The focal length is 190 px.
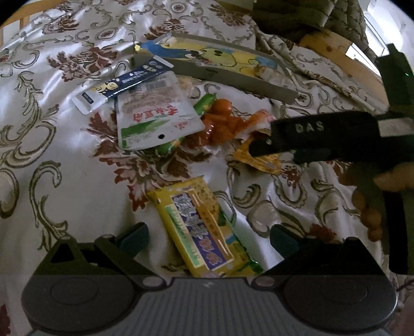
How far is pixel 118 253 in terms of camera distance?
0.247 ft

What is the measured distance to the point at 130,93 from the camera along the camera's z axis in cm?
24.5

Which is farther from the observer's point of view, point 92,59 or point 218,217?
point 92,59

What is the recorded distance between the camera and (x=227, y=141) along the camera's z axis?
0.258 m

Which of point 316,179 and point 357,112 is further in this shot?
point 316,179

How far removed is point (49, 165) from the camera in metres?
0.126

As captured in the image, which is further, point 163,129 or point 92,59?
point 92,59

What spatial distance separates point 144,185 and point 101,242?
0.090 m

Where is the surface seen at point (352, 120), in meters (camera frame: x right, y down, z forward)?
(0.103, -0.042, 0.105)

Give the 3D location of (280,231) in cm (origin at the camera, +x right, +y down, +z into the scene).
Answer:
(4.8, 3.5, 12.0)

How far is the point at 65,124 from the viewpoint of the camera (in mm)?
168

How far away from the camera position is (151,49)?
364 mm

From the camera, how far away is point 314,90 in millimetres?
406

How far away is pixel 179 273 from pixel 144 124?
0.165 metres

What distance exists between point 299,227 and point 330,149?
10.0 centimetres

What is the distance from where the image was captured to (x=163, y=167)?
0.666 feet

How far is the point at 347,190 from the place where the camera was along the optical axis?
0.262m

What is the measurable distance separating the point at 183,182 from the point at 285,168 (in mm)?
136

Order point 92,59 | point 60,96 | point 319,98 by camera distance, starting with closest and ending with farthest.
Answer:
point 60,96, point 92,59, point 319,98

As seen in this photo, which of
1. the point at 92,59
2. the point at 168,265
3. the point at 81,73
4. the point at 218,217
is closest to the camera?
the point at 168,265

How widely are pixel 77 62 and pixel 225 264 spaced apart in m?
0.397

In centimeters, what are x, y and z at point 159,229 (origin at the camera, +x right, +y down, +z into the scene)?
(-4.1, 4.1, 15.0)

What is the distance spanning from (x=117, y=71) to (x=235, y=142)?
25.7 centimetres
